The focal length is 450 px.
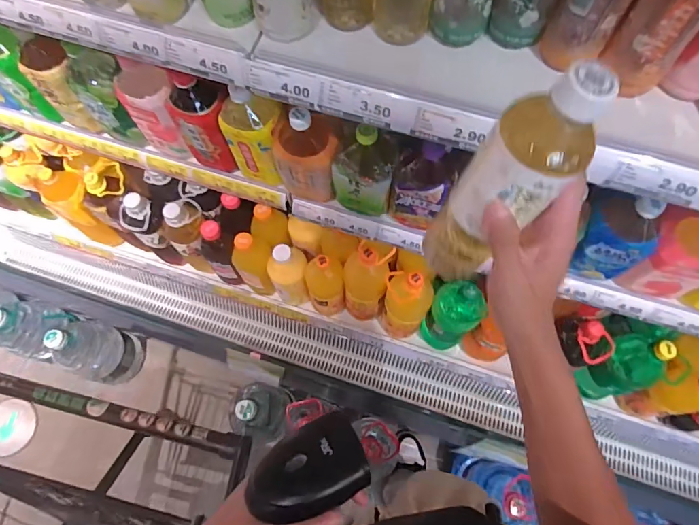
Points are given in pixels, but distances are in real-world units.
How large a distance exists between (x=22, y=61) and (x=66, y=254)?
688 mm

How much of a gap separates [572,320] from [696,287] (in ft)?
0.84

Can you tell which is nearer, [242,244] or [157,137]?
[157,137]

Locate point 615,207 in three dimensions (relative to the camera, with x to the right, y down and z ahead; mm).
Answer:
(351, -72, 594)

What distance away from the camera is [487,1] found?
463mm

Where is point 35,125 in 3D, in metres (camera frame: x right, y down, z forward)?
(-0.623, -0.272, 0.891)

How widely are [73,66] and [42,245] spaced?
2.421 ft

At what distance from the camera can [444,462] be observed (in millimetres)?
1320

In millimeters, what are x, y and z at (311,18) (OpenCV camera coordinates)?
(-44, -278, 513)

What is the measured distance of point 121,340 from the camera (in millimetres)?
1365

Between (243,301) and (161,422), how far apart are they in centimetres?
59.4

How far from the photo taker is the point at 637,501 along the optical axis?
1320 millimetres

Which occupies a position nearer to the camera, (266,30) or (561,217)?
(561,217)

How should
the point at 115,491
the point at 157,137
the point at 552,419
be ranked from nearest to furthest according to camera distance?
1. the point at 552,419
2. the point at 157,137
3. the point at 115,491

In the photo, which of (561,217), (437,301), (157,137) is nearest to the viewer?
(561,217)

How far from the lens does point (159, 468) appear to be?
1.35 metres

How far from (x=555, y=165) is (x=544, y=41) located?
0.949 feet

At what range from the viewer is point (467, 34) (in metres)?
0.49

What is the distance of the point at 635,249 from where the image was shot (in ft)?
2.01

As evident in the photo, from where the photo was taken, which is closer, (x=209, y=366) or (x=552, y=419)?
(x=552, y=419)

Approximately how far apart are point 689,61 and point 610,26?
8.6 cm

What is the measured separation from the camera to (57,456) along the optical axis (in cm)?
133.3

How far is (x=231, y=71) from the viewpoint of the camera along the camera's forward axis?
534 millimetres
